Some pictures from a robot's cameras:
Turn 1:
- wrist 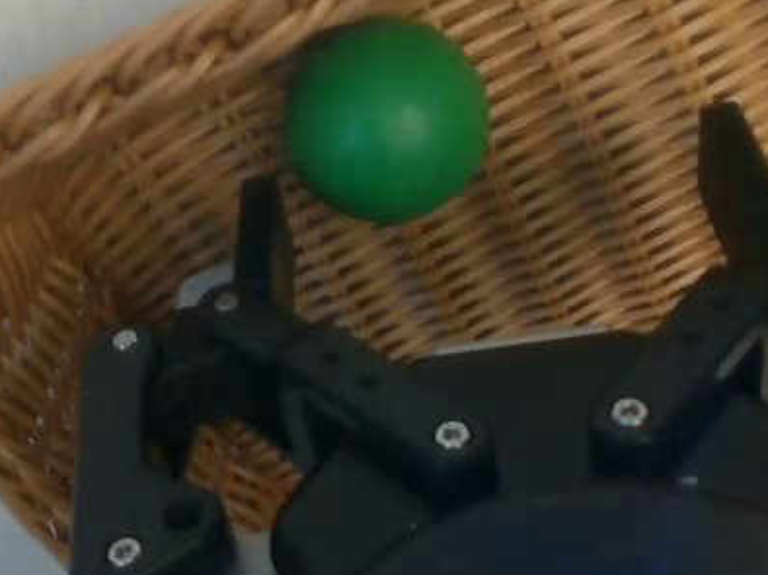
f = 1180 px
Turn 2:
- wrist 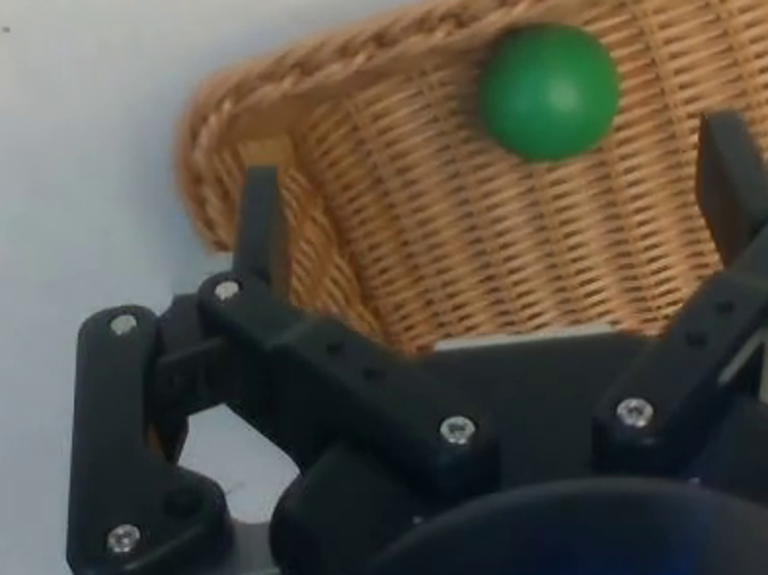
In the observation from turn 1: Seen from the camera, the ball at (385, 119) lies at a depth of 0.24 metres.
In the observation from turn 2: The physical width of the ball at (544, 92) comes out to 0.04 metres.
